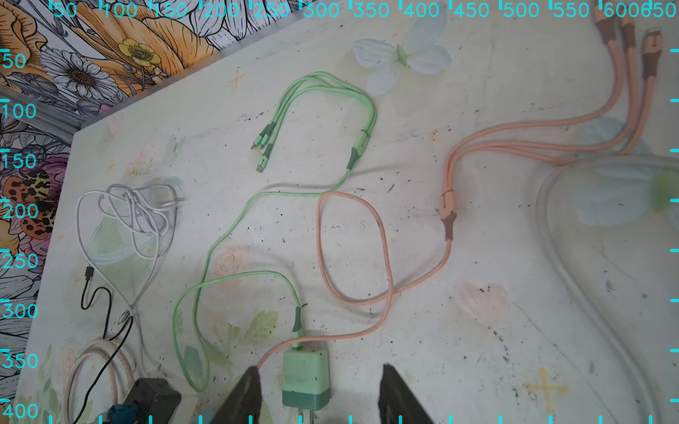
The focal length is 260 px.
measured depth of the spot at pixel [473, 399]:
204 mm
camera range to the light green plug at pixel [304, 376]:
229 mm
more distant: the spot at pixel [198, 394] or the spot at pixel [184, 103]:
The spot at pixel [184, 103]
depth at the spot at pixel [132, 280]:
392 mm
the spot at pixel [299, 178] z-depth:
319 mm
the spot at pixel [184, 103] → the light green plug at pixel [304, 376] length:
457 mm
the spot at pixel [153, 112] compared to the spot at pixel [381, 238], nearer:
The spot at pixel [381, 238]
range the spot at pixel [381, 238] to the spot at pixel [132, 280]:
406 mm
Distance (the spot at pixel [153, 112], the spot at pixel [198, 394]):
467 mm
